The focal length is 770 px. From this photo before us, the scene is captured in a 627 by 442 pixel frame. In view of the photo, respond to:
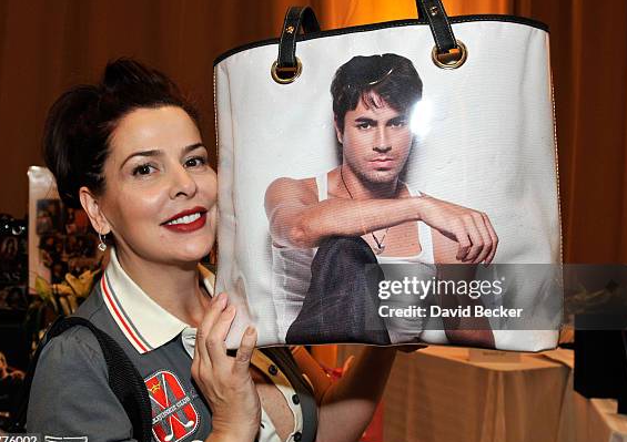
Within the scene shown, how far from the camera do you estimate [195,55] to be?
152 inches

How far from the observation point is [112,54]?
3.74 m

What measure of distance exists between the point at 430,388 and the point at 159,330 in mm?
1489

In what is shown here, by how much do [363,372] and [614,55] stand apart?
10.6 ft

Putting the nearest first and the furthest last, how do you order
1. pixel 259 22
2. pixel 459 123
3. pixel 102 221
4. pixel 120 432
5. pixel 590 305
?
1. pixel 459 123
2. pixel 120 432
3. pixel 102 221
4. pixel 590 305
5. pixel 259 22

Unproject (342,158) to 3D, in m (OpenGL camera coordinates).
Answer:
(0.03, 0.08, -0.94)

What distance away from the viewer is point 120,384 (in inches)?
44.2

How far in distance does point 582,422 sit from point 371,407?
0.73m

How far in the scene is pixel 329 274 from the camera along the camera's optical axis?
95 cm

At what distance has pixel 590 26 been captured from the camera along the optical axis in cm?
413

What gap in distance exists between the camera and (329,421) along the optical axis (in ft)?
4.82

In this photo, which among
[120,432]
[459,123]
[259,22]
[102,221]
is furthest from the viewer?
[259,22]

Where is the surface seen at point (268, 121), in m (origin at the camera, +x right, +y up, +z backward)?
(-0.06, 0.13, -0.98)

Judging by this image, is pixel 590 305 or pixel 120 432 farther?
pixel 590 305

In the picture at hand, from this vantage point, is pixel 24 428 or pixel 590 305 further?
pixel 590 305

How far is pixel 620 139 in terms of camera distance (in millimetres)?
4022

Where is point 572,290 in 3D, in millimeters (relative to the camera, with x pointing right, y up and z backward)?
(716, -194, -2152)

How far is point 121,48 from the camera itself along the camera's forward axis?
3.77 meters

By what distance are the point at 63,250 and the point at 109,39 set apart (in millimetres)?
1840

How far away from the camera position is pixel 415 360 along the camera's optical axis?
258 cm

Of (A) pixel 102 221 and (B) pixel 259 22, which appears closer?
(A) pixel 102 221

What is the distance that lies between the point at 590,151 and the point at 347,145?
3466 mm

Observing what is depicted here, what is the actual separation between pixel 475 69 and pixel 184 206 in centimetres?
49
